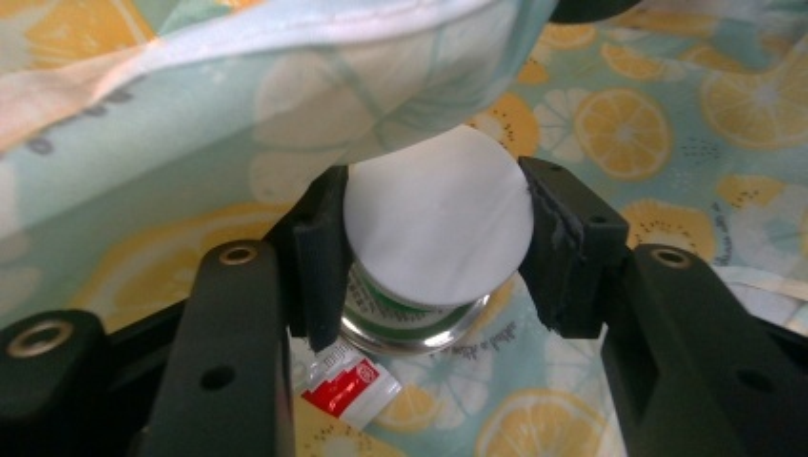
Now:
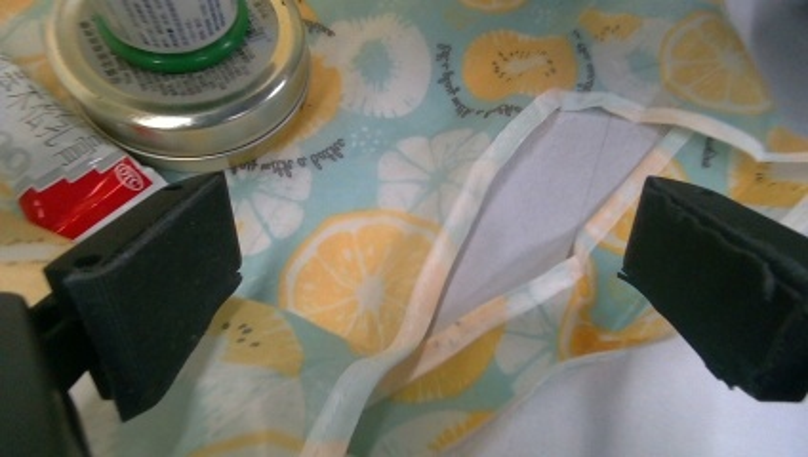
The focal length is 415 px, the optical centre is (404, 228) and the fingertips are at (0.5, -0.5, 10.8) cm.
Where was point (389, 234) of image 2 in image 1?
[557, 414]
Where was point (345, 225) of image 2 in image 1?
[521, 402]
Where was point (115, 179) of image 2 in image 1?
[356, 376]
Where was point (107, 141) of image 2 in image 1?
[351, 346]
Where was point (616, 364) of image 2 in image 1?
out of view
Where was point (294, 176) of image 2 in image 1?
[478, 358]
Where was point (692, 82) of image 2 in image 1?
out of view
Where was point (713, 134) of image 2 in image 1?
out of view
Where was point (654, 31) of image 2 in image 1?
[796, 199]
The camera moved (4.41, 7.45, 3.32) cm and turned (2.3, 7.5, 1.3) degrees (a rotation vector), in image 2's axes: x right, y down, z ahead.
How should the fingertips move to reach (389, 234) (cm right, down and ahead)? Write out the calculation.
In image 1: (557, 414)
Lens distortion: small
Corrected for the turn = (557, 414) rotated by (-2.3, -7.5, -1.3) degrees = (504, 424)
Parallax in y = 424 - 234 = 190 px
Pixels from centre = 424 - 228 = 196 px
Depth = (focal length * move down - pixels from centre * move ahead) / parallax = (415 * 7.45 - 196 * 3.32) / 190 = (3091.75 - 650.72) / 190 = 2441.03 / 190 = 12.8 cm
Right of the camera = (x - centre x) * depth / focal length = (389 - 404) * 12.8 / 415 = -0.5 cm
Down from the camera = (y - centre y) * depth / focal length = (234 - 228) * 12.8 / 415 = 0.2 cm
Offset = (right, down, depth) - fingertips = (-0.5, 0.2, 12.8) - (0.5, -0.5, 10.8) = (-1.0, 0.7, 2.0) cm
Would the fingertips close on that exact spot? no
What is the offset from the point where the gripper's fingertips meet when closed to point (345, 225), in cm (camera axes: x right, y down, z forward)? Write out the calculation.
In image 1: (521, 402)
Lens distortion: small
Corrected for the turn = (521, 402) rotated by (-2.3, -7.5, -1.3) degrees = (470, 415)
Parallax in y = 415 - 225 = 190 px
Pixels from centre = 415 - 228 = 187 px
Depth = (focal length * move down - pixels from centre * move ahead) / parallax = (415 * 7.45 - 187 * 3.32) / 190 = (3091.75 - 620.84) / 190 = 2470.91 / 190 = 13.0 cm
Right of the camera = (x - centre x) * depth / focal length = (345 - 404) * 13.0 / 415 = -1.8 cm
Down from the camera = (y - centre y) * depth / focal length = (225 - 228) * 13.0 / 415 = -0.1 cm
Offset = (right, down, depth) - fingertips = (-1.8, -0.1, 13.0) - (0.5, -0.5, 10.8) = (-2.3, 0.4, 2.2) cm
Would the fingertips close on that exact spot? no
